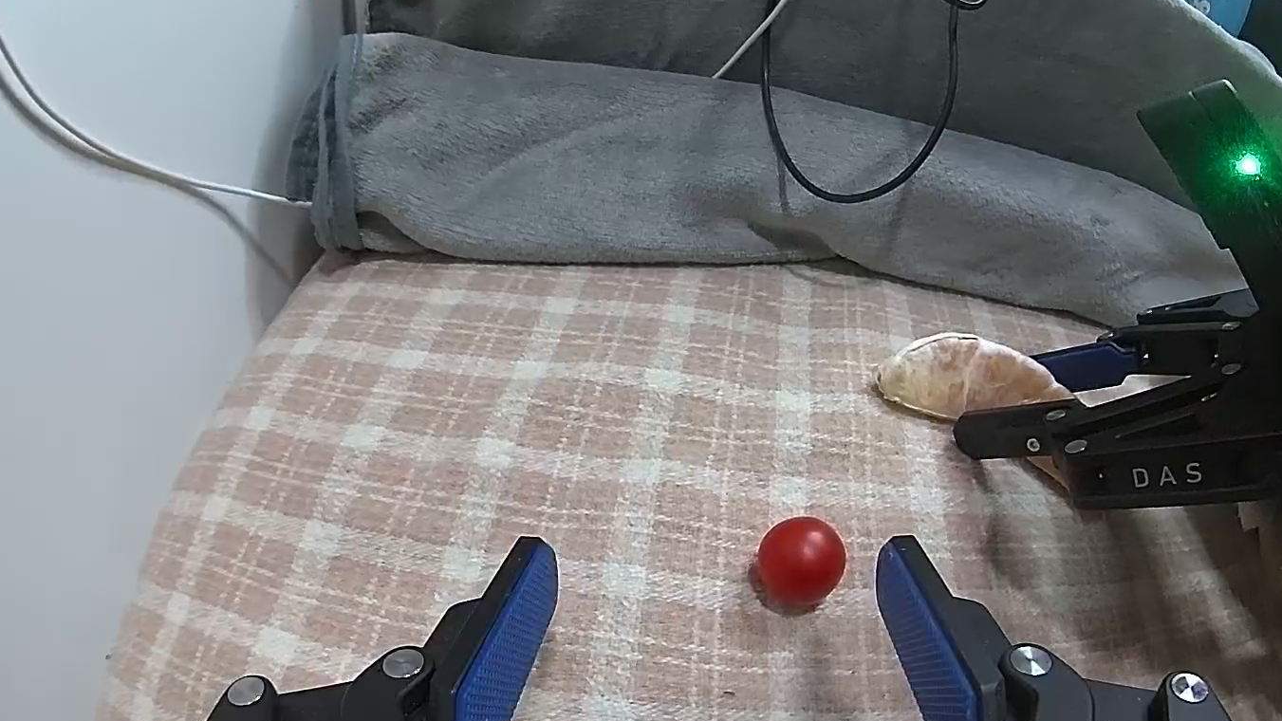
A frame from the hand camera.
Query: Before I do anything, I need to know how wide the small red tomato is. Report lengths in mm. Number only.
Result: 25
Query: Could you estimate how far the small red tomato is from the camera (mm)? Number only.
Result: 153
